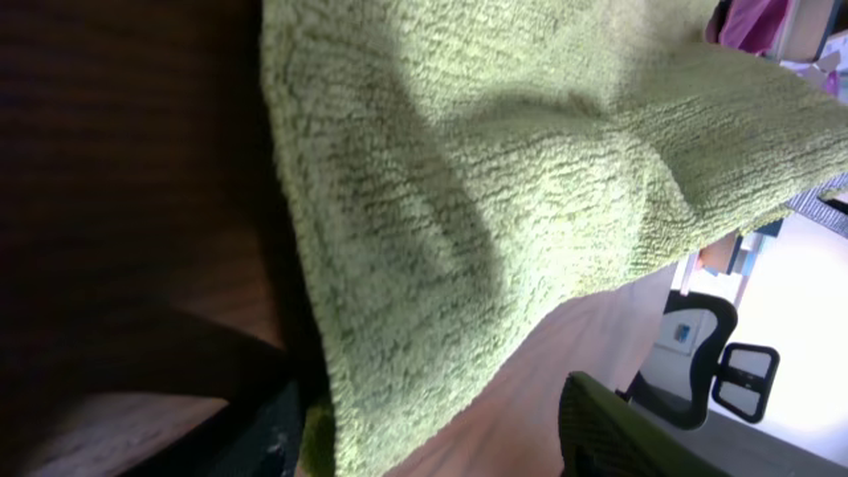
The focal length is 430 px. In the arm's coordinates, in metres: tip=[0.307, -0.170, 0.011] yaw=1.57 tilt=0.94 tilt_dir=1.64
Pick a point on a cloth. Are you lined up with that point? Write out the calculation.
Cloth: pixel (531, 143)
Spot straight below the gripper: (422, 391)
Offset right in the picture ~ 0.054 m
Offset up in the picture ~ 0.046 m
Picture right, in the arm's axes = (cos(yaw), sin(yaw)) = (cos(1.57), sin(1.57)) = (0.001, 1.000)
Picture up, in the arm's axes = (-sin(yaw), cos(yaw)) = (-1.000, 0.001)
Move = offset right * picture right + offset up * picture up = 0.054 * (0.001, 1.000) + 0.046 * (-1.000, 0.001) = (-0.046, 0.054) m
New position = tip + move = (0.307, -0.170) + (-0.046, 0.054) = (0.261, -0.116) m
Distance to move = sqrt((-0.046)**2 + 0.054**2) = 0.071 m
Lined up (within 0.02 m)? 0.071 >= 0.02, so no
